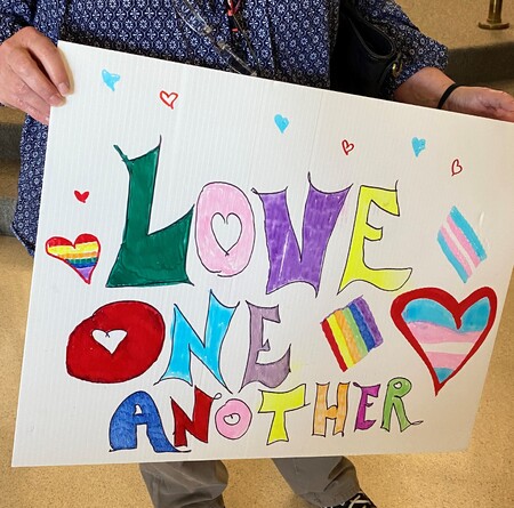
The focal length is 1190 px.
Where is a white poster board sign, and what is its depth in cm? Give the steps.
Position in the image: (257, 269)
Edge pixels: (34, 283), (511, 256)
Size in the image = √((511 − 34)² + (283 − 256)²) = 478 px
Actual size ≈ 66.0 cm
Distance from the camera = focal length × actual size / size in the image = 1190 × 66.0 / 478 = 164.3 cm
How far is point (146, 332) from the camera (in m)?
1.631
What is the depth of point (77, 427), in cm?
165.2
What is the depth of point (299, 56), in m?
1.707
